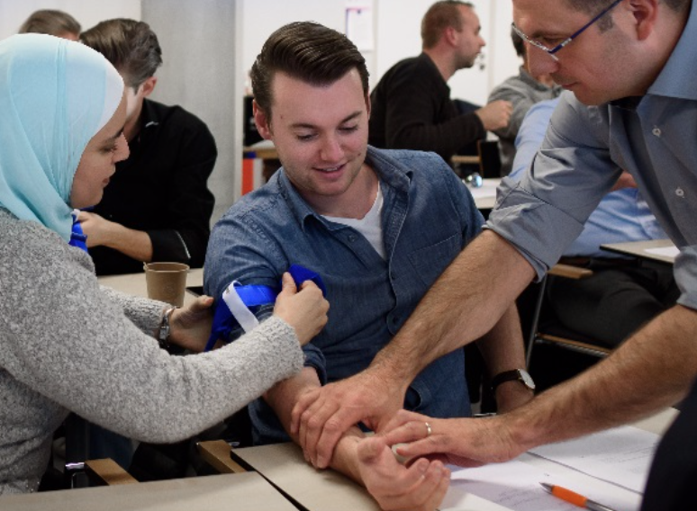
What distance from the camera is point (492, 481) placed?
1.63 meters

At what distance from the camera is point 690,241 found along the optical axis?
216 cm

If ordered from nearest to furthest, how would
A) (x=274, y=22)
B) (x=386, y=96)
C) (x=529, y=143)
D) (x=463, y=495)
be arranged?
(x=463, y=495)
(x=529, y=143)
(x=386, y=96)
(x=274, y=22)

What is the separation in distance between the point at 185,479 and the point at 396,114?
13.5ft

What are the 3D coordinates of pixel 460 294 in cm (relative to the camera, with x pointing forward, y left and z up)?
(214, -23, -8)

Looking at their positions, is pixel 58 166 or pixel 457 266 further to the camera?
pixel 457 266

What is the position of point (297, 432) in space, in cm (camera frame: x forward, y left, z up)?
(180, 9, -31)

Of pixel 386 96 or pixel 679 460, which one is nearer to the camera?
pixel 679 460

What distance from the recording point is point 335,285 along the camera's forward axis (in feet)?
7.10

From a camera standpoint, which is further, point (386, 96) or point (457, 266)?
point (386, 96)

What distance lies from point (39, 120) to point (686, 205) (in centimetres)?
126

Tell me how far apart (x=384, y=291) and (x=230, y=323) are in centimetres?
37

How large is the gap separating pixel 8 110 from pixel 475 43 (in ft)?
16.0

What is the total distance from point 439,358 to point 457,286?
0.17 meters

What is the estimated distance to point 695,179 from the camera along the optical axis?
6.61 ft

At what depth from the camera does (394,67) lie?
224 inches

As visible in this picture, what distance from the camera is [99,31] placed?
11.5 feet

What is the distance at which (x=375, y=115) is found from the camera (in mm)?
5820

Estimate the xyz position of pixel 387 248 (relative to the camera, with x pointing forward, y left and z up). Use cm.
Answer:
(225, -9, 1)

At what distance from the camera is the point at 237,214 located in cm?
221

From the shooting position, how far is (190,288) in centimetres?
299

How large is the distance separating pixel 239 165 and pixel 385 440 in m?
4.95

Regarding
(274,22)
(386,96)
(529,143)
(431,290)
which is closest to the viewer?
(431,290)
